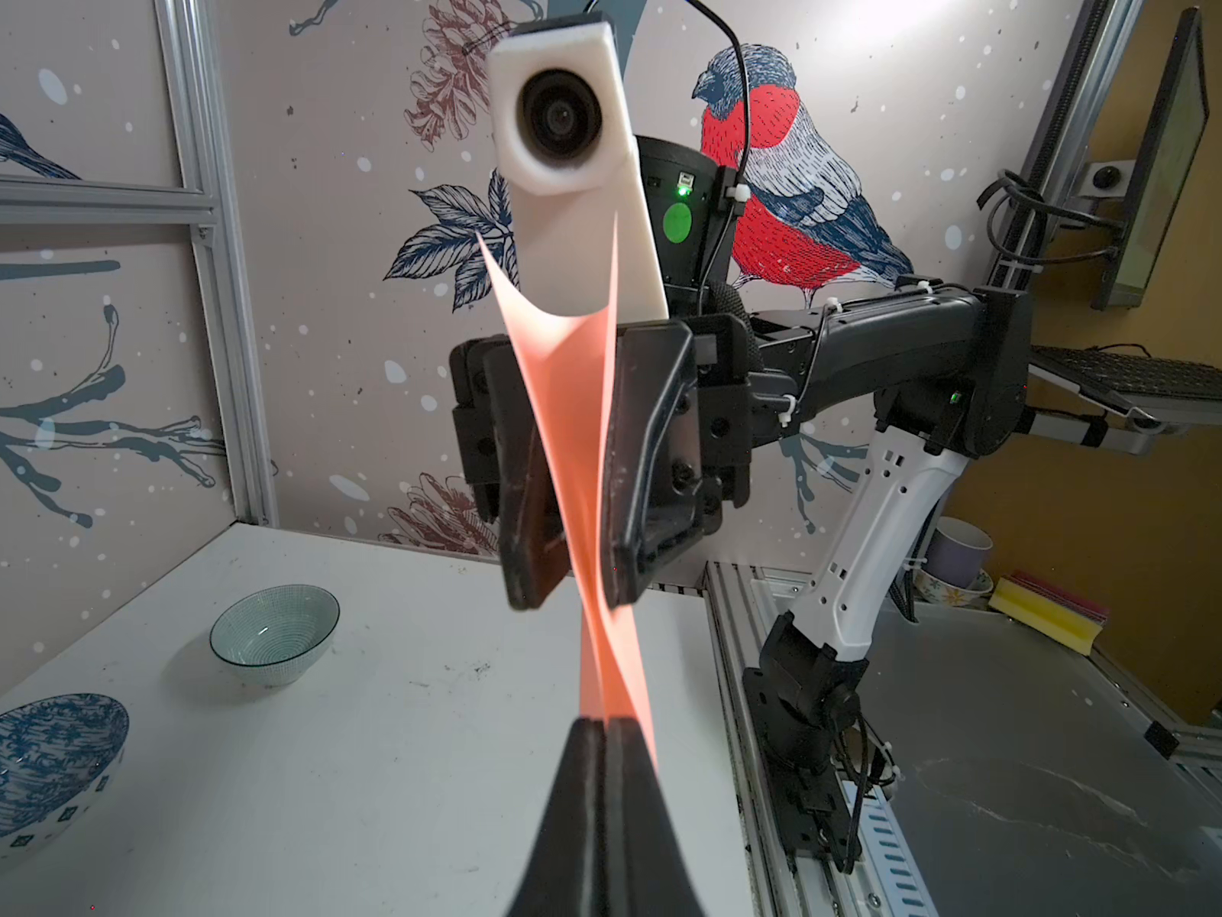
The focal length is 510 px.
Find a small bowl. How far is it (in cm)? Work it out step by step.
Location: (931, 587)
Opposite edges: (915, 587), (993, 590)
Size in pixels = √((993 - 915)² + (590 - 587)²) = 78 px
Real size ≈ 12.1 cm
Distance = focal length · real size / size in pixels = 510 · 12.1 / 78 = 79.1 cm
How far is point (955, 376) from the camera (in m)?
0.392
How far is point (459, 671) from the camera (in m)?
0.582
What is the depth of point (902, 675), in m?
0.666
